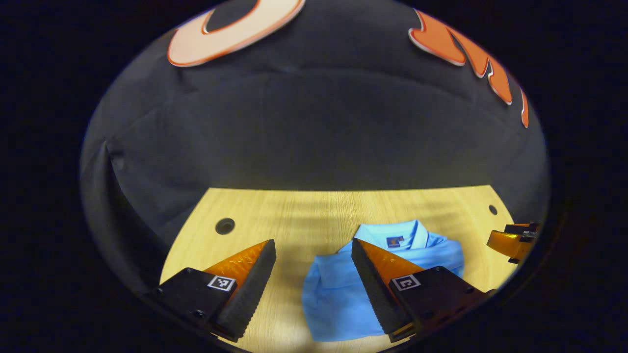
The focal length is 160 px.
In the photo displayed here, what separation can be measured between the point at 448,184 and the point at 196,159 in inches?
28.89

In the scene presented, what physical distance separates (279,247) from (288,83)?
350 mm

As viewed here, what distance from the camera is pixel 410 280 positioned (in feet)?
0.199

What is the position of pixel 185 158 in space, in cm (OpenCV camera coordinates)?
(-35.5, -6.9, 32.3)

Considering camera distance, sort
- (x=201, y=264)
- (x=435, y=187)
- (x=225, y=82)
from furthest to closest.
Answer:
(x=435, y=187) > (x=201, y=264) > (x=225, y=82)

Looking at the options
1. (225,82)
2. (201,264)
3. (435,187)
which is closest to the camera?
(225,82)

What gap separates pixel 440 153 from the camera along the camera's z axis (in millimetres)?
268

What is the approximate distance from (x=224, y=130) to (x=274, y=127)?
111 millimetres

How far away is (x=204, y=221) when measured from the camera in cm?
34.5

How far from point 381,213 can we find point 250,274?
13.90 inches

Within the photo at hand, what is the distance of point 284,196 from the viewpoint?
1.410ft

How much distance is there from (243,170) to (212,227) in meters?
0.194

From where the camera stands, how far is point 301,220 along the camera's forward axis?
0.361m

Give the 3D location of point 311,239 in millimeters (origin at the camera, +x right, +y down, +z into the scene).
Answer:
(-5, 146, 318)

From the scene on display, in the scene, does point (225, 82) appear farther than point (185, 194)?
No

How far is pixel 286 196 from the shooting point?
431 millimetres

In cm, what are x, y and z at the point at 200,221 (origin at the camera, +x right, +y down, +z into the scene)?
(-32.0, 13.5, 34.4)

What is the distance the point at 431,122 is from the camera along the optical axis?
21.5cm

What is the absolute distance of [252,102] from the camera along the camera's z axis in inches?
8.78

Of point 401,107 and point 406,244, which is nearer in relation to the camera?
point 401,107

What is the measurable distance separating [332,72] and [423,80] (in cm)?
15.3

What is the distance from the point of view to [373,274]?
8.4cm

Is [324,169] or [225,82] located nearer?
[225,82]
